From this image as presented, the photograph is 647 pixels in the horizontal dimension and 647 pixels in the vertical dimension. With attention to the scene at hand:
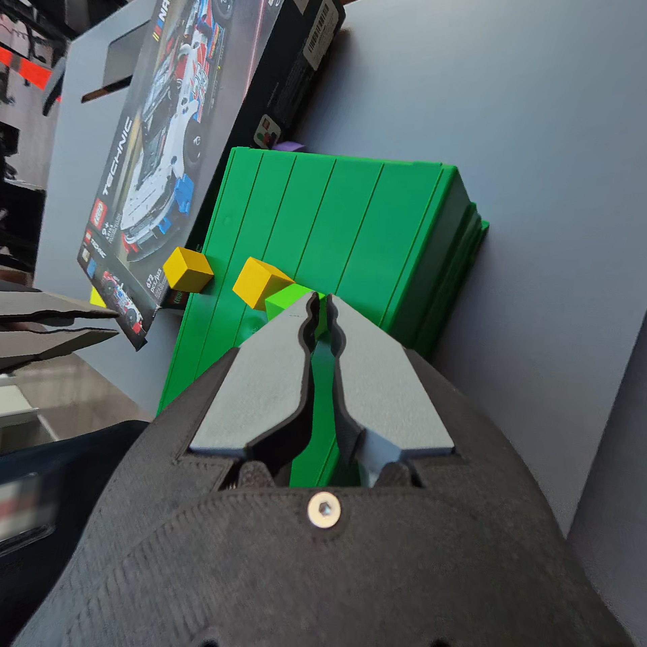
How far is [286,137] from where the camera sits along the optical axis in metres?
0.324

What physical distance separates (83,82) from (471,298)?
1.033m

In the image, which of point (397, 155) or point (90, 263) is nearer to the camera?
point (397, 155)

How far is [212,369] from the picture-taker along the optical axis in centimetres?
8.7

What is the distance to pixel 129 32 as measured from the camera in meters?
0.563

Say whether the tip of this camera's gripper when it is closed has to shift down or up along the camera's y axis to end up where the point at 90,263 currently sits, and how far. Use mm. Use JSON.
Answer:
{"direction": "up", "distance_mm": 81}

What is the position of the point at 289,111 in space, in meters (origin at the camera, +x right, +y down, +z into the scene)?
(-0.038, -0.238, 0.305)

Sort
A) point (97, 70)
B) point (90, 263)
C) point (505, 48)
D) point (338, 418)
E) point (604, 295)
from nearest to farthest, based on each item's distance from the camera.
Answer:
1. point (338, 418)
2. point (604, 295)
3. point (505, 48)
4. point (90, 263)
5. point (97, 70)

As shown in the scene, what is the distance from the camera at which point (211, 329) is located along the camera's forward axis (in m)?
0.229

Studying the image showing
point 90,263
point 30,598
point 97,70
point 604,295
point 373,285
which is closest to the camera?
point 373,285

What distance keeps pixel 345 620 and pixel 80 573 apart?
0.145ft

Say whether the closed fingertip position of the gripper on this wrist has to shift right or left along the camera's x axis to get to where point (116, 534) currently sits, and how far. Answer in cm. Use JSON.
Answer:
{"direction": "left", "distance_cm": 3.7}

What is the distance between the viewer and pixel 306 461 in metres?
0.175

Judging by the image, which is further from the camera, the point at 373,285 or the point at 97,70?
the point at 97,70

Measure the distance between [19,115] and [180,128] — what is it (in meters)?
5.852

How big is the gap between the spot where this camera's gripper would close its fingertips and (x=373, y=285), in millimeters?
31

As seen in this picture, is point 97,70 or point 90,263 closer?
point 90,263

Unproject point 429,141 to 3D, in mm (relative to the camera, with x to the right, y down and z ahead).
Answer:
(97, -166, 248)

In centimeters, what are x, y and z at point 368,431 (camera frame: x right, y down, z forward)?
(1.1, 2.7, 6.8)

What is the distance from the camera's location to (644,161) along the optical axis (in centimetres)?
17.7

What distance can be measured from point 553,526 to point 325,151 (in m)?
0.346

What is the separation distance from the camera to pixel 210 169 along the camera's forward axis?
11.48 inches

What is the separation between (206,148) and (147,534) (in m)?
0.354

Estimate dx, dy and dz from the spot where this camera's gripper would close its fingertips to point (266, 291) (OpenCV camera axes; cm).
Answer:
(-3.5, -0.6, 1.4)

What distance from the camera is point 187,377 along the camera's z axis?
0.243 metres

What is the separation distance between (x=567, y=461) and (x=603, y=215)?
17.1cm

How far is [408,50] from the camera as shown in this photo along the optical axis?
10.32 inches
